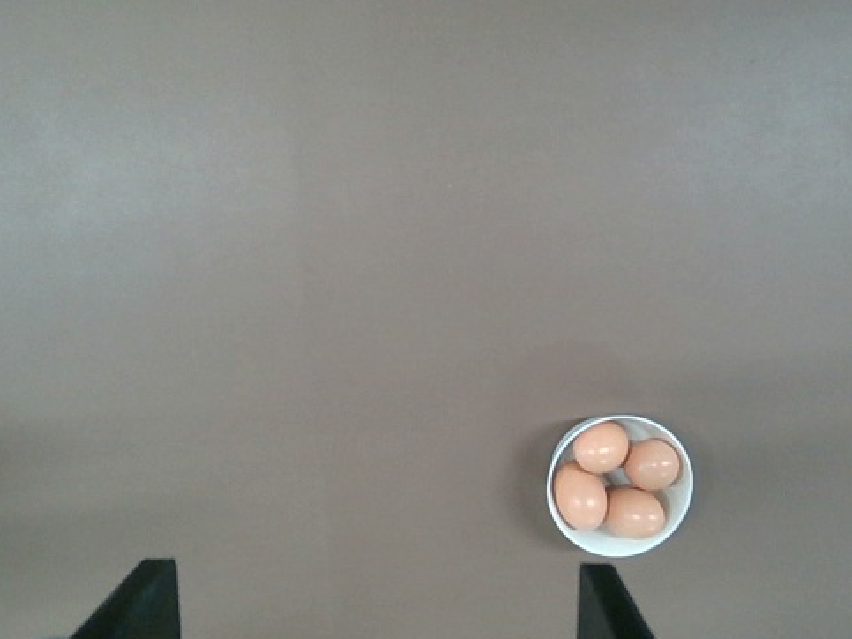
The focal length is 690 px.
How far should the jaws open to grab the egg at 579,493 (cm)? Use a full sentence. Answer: A gripper closing on the egg at 579,493 needs an opening of about 4.1 cm.
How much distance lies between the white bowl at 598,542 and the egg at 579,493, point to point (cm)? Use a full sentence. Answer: The 3D distance between the white bowl at 598,542 and the egg at 579,493 comes to 4.7 cm.
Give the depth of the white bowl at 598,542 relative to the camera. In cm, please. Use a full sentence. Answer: The camera is separated from the white bowl at 598,542 by 55.5 cm.
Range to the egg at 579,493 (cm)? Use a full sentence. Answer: Relative to the camera, the egg at 579,493 sits at a depth of 54.6 cm.
